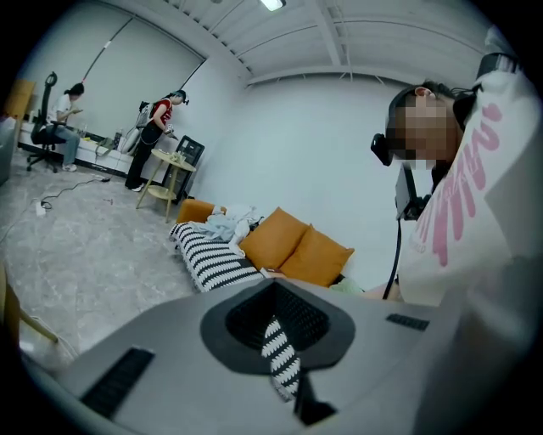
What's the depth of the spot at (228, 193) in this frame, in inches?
62.2 inches
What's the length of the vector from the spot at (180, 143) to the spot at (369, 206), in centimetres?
227.3 centimetres
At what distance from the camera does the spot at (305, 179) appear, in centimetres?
109.4 centimetres
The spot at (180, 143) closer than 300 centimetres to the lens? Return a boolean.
True
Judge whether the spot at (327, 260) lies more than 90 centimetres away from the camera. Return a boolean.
False
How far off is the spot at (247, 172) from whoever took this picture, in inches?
57.7 inches
